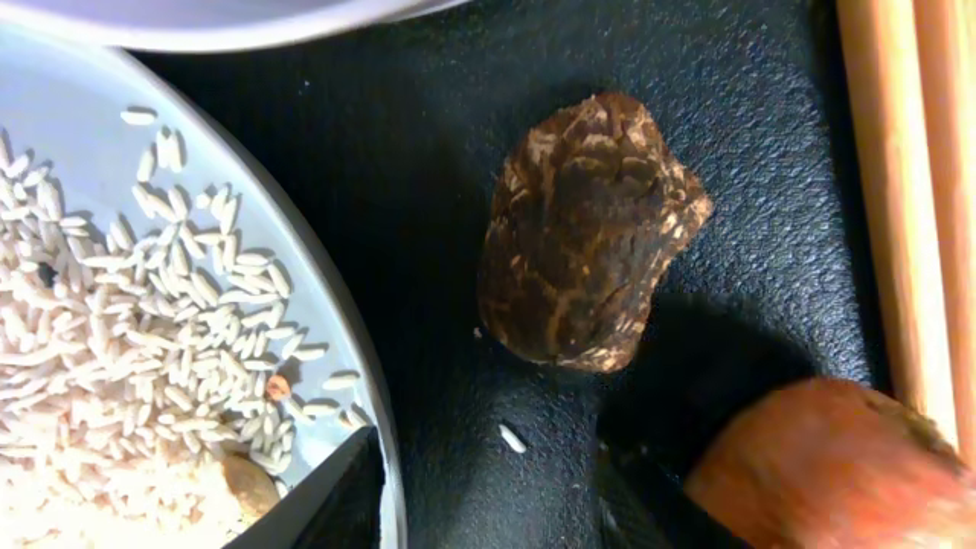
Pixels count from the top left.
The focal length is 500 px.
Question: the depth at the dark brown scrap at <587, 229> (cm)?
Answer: 6.5 centimetres

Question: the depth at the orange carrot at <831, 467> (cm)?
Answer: 6.9 centimetres

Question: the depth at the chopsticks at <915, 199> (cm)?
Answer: 7.2 centimetres

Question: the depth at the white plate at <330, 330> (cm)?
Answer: 9.8 centimetres

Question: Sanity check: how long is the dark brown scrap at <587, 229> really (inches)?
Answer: 1.6 inches

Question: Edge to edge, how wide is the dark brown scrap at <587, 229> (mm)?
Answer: 29 millimetres

